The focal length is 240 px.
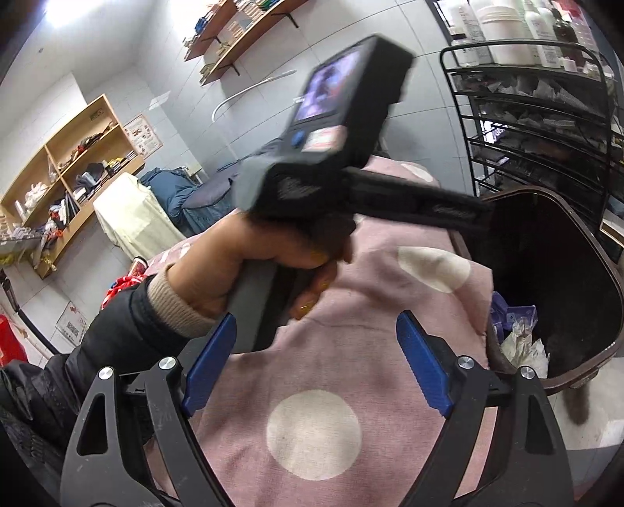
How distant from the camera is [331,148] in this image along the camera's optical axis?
0.09 metres

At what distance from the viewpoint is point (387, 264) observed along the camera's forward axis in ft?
0.68

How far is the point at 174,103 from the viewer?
2.07 m

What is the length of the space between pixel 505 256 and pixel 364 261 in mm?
335

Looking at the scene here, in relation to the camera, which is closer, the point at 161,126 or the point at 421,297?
the point at 421,297

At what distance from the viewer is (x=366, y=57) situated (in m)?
0.09

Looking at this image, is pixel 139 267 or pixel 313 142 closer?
pixel 313 142

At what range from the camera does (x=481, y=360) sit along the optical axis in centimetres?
15.7

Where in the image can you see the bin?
[608, 296]

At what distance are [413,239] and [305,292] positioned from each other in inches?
5.92

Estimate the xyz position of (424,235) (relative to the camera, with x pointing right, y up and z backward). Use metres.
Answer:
(0.124, 0.019, -0.256)

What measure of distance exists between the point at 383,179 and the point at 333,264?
69 mm

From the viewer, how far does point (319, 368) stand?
17.0 centimetres

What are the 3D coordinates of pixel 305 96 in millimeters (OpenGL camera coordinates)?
(-8, 109, -143)

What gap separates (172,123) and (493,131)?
3.36 metres

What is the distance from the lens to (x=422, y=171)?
427mm

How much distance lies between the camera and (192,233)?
2.22 metres

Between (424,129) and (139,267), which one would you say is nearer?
(139,267)

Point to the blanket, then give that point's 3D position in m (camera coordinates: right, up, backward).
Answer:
(351, 371), at (0.026, -0.087, -0.158)
